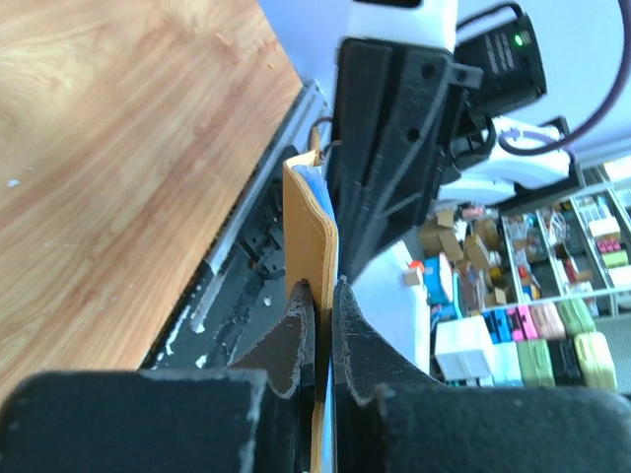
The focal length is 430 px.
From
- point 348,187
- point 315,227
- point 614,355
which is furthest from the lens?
point 614,355

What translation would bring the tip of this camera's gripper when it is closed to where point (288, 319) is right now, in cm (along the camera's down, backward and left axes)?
(0.2, 4.4, 1.0)

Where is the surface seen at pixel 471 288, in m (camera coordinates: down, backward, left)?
(0.516, -4.190, -1.560)

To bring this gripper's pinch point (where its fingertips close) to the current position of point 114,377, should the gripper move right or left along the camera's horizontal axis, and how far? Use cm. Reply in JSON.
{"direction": "left", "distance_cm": 1.9}

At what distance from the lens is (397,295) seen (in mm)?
824

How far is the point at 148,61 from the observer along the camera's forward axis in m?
0.387

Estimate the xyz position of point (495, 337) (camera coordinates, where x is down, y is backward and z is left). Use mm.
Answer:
(988, -4088, -1761)

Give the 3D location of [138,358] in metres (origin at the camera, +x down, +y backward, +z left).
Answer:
(0.086, -0.302, 0.124)

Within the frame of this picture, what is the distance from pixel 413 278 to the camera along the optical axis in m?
0.894

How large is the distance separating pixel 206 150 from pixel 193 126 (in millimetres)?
25

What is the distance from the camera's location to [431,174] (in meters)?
0.243

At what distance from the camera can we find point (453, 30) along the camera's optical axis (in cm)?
21.5

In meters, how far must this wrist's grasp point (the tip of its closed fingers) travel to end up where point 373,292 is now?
0.581

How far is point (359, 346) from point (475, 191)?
46.4 cm

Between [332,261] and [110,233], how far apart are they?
243 millimetres

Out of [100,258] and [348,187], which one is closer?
[348,187]

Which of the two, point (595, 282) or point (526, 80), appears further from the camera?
point (595, 282)

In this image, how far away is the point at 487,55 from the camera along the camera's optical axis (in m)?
0.276

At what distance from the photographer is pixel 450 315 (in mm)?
3889

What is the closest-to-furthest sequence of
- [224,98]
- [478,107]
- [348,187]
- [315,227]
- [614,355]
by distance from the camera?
[315,227] < [348,187] < [478,107] < [224,98] < [614,355]

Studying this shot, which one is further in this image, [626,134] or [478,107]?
[626,134]

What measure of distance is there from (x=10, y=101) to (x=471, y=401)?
1.070 ft

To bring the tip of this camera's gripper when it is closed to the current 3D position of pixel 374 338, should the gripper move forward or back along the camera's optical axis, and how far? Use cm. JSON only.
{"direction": "back", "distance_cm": 5.6}

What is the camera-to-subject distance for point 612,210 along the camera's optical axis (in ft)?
14.140

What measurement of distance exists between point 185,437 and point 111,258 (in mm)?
304

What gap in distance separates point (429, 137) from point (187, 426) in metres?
0.220

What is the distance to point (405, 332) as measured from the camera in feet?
2.654
